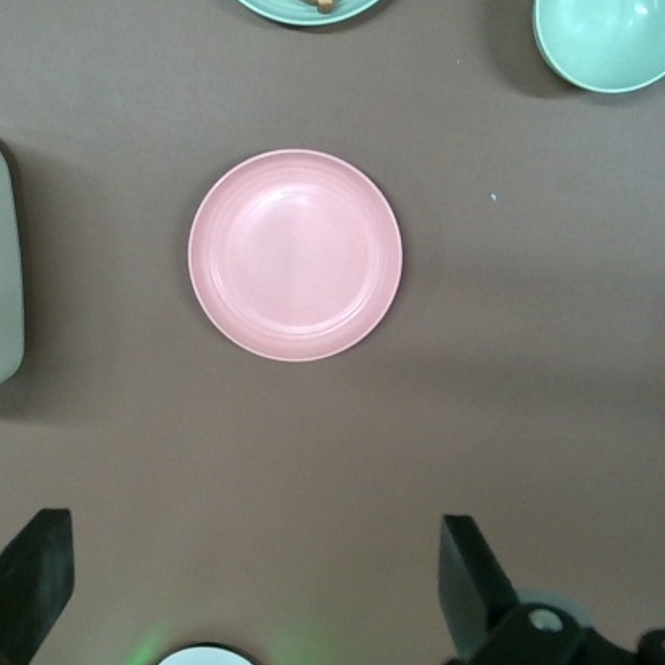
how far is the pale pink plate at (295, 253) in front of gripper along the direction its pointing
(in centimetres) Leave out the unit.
44.1
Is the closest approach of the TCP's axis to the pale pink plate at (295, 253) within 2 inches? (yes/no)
no
